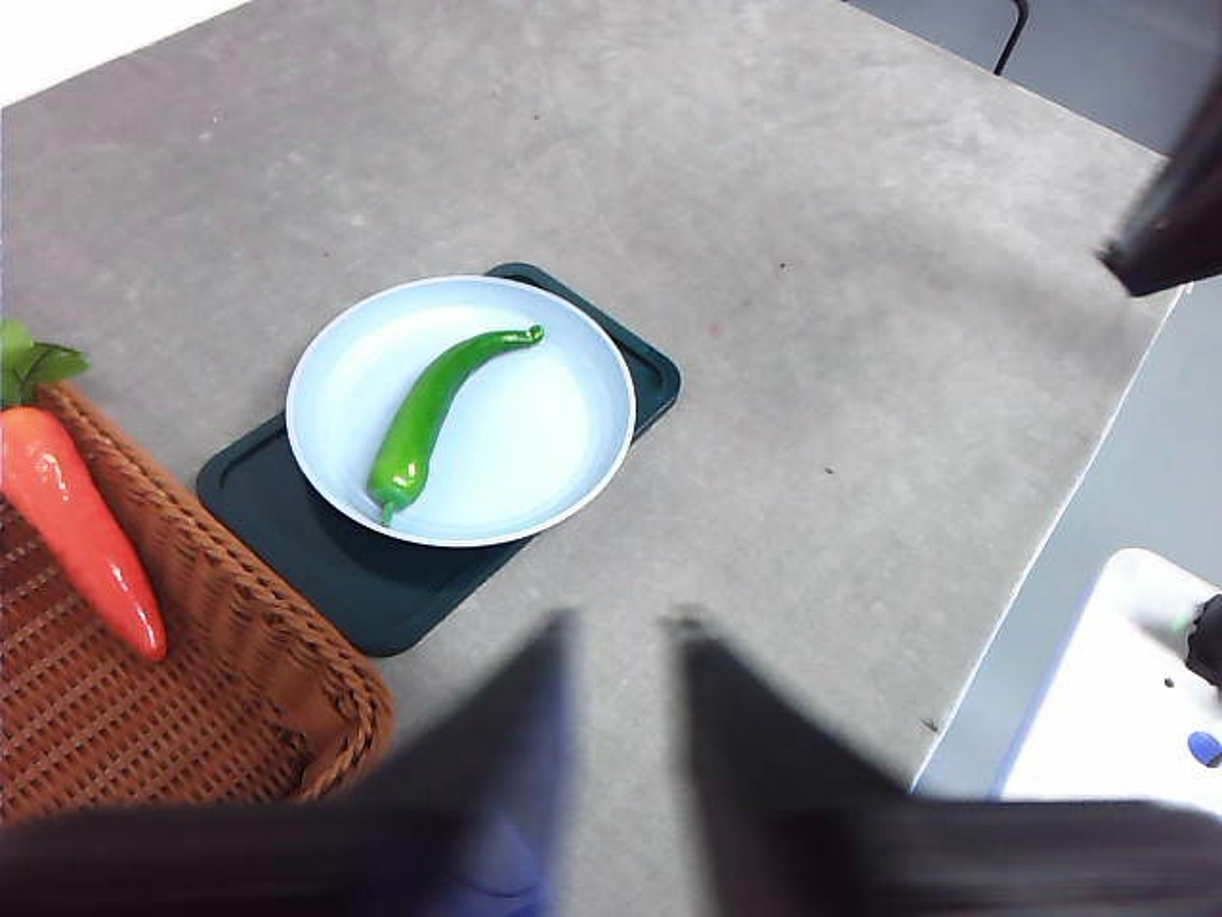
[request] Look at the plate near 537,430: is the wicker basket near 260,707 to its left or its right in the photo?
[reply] Left.
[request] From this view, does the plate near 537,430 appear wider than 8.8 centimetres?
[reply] Yes.
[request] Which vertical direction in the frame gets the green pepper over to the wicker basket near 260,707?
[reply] Down.
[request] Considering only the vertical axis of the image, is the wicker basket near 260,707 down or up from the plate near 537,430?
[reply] Down.
